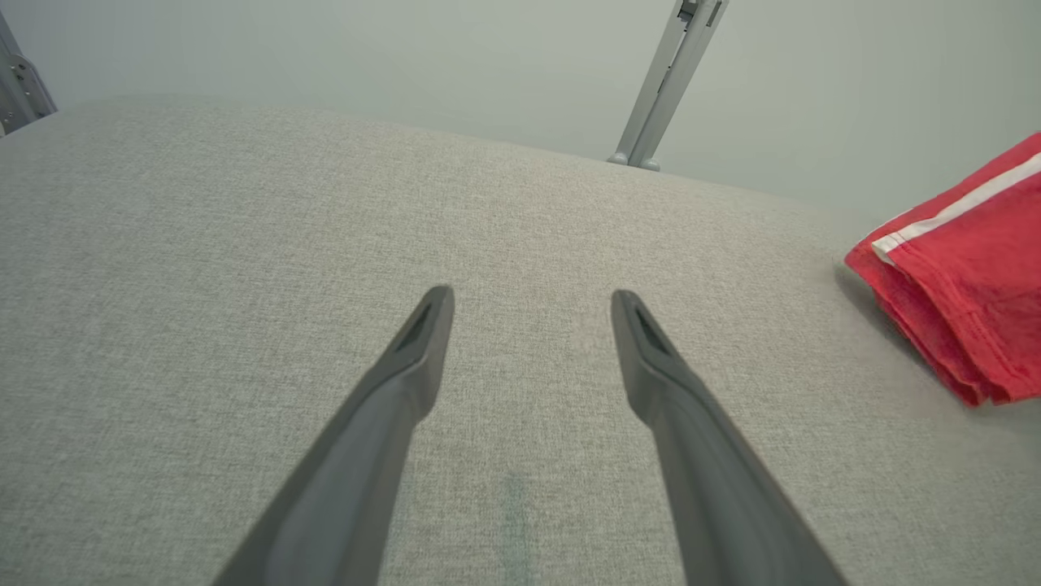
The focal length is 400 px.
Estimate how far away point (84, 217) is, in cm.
20.6
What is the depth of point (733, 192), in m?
0.414
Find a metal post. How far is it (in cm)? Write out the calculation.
Position in the image: (667, 80)
Endpoints: (647, 72), (686, 88)
Span in the image = sqrt((686 - 647)^2 + (88 - 72)^2) = 42 px
True span: about 6.9 cm
Depth = focal length * true span / span in the image = 400 * 6.9 / 42 = 65.7 cm
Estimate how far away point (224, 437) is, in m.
0.148
